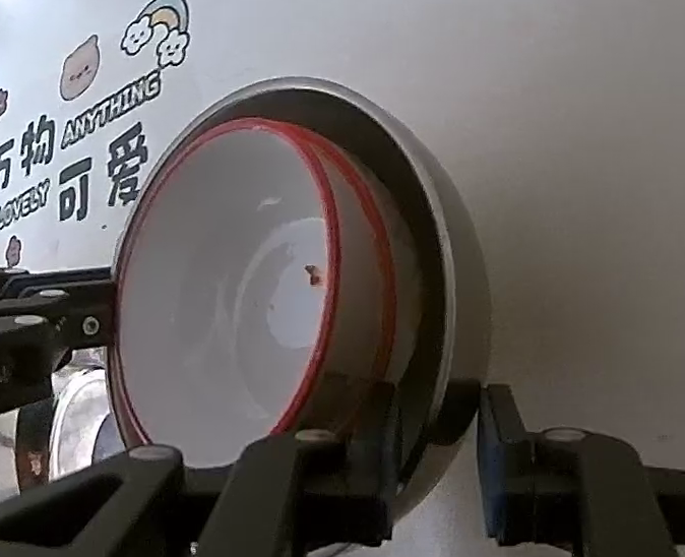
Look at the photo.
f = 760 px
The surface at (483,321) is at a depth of 5.8 in.
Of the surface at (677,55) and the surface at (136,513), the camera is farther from the surface at (677,55).
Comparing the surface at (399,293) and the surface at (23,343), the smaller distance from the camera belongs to the surface at (399,293).
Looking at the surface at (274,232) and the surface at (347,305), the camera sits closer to the surface at (347,305).
